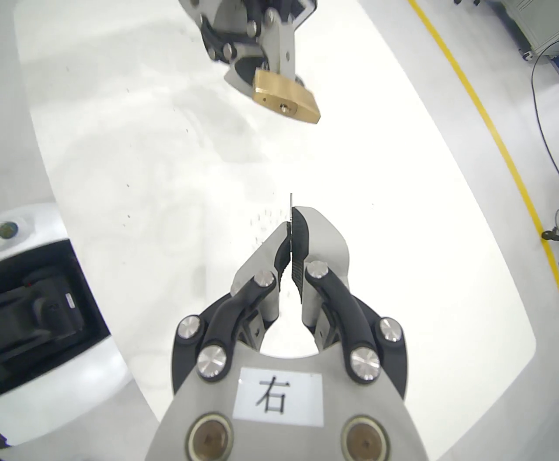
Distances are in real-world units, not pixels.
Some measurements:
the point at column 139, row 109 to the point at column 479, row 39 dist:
110 in
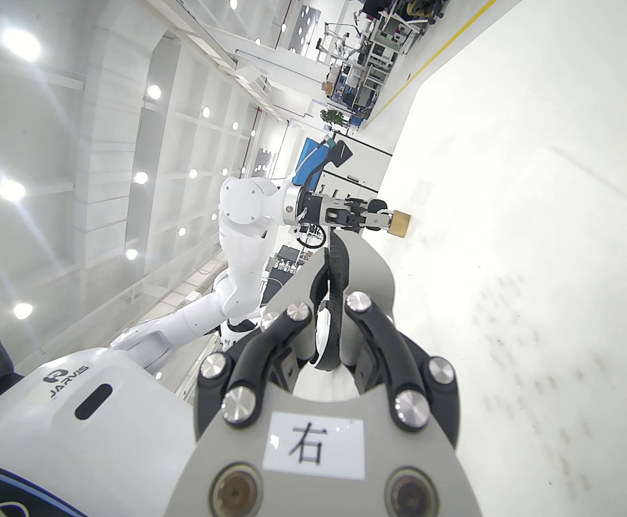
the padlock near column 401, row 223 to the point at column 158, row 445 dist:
22 in
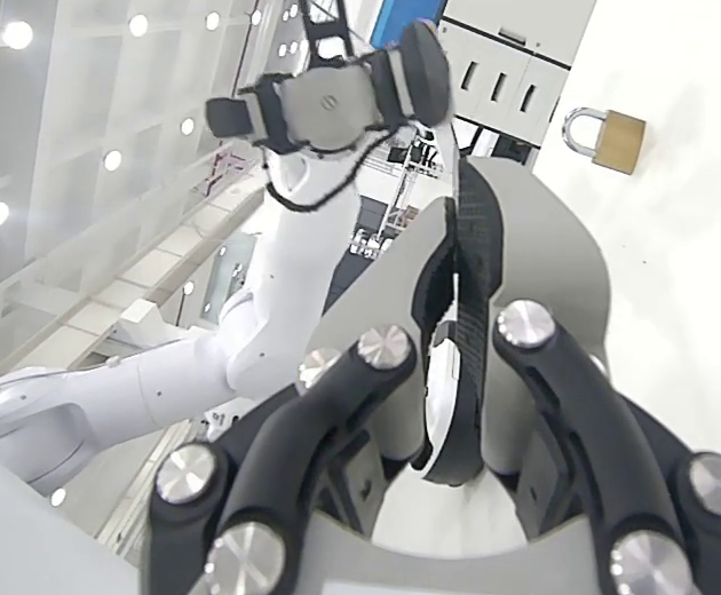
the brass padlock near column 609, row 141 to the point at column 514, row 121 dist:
76 in
